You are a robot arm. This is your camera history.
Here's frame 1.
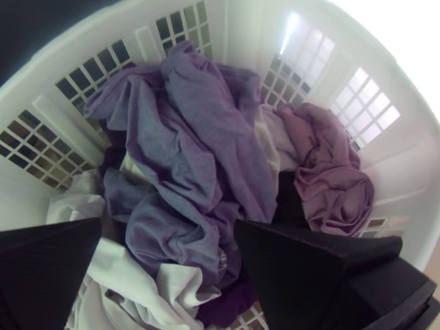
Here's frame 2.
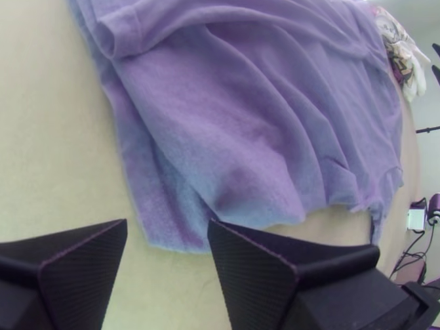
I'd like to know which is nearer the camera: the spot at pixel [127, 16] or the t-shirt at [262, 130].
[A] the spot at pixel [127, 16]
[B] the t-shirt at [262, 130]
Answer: [A]
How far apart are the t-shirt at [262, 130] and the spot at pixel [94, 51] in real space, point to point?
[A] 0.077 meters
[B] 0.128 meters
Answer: [B]
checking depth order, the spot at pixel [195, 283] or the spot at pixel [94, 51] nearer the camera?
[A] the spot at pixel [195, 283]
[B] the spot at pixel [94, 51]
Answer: [B]
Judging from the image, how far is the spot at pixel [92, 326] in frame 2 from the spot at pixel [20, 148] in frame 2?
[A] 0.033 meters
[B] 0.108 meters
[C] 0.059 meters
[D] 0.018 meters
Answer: [B]
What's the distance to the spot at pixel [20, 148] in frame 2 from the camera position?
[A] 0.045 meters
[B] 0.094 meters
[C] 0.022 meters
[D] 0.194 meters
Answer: [B]
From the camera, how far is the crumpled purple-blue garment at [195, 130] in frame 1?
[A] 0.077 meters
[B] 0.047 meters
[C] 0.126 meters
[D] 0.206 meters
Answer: [D]
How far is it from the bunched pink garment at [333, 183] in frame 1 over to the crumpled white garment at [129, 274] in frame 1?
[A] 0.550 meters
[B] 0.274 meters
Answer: [B]
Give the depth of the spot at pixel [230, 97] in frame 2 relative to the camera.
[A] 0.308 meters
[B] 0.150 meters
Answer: [B]
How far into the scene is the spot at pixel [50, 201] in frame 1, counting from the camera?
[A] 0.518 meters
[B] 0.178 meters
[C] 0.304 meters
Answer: [C]
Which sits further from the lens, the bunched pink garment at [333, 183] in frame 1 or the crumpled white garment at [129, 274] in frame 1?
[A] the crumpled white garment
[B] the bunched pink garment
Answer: [B]
